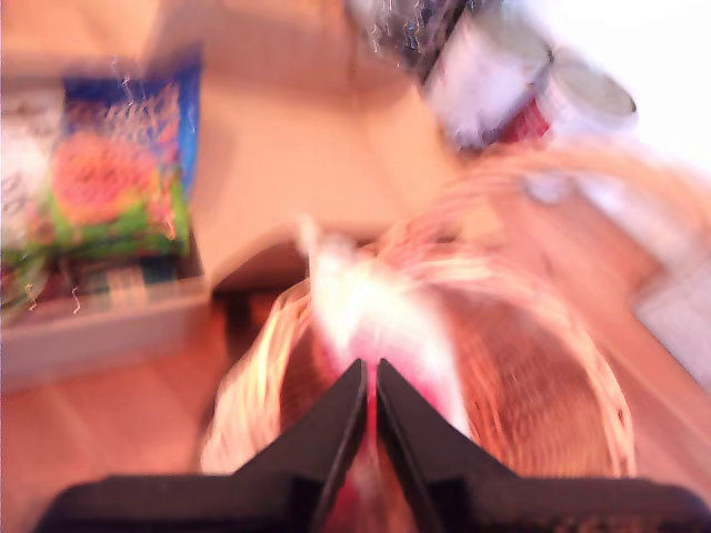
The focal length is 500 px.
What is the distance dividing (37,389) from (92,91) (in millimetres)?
207

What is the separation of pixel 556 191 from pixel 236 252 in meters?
0.399

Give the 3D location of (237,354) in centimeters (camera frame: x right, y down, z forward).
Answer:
(-8.7, 5.9, 35.0)

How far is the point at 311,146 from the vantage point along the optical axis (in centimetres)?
43.2

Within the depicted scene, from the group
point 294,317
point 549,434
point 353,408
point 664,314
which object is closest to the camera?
point 353,408

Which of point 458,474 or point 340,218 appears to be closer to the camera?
point 458,474

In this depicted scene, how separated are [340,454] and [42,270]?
0.923ft

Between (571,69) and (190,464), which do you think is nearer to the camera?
(190,464)

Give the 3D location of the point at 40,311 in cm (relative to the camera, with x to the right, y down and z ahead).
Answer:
(-17.9, 2.3, 28.0)

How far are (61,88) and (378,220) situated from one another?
0.814 feet

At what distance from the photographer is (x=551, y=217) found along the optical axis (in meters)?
0.572

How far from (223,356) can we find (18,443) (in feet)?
0.402

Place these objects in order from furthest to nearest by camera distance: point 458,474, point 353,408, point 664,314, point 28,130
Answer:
point 664,314 → point 28,130 → point 353,408 → point 458,474

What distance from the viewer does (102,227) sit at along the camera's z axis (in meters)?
0.286

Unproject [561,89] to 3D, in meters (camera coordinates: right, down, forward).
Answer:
(0.198, -0.179, 0.503)

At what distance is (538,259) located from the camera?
519mm

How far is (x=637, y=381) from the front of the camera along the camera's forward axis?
46.2cm

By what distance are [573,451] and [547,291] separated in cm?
23.3

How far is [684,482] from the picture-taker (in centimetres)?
41.1

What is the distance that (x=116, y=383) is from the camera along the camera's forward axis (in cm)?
31.4

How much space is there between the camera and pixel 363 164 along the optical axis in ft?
1.487

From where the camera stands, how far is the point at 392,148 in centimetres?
47.9

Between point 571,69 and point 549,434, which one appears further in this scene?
point 571,69
